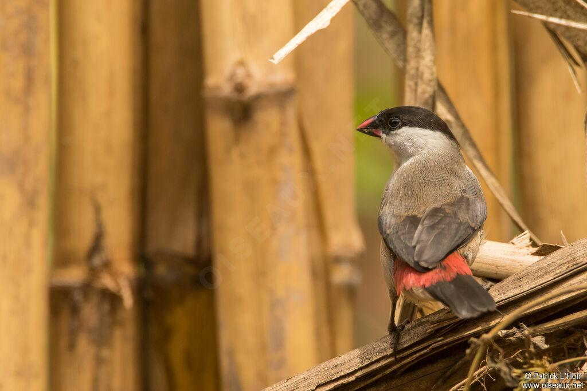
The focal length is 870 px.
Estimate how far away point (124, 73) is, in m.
0.430
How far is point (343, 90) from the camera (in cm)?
45.3
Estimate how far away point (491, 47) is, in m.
0.436
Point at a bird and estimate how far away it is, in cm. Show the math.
Location: (429, 215)
Edges: (411, 106), (459, 317)
Size in the image = sqrt((459 - 411)^2 + (317 - 106)^2) = 216 px
True size ≈ 7.7 cm
Depth = focal length * true size / size in the image = 870 * 7.7 / 216 = 31.0 cm
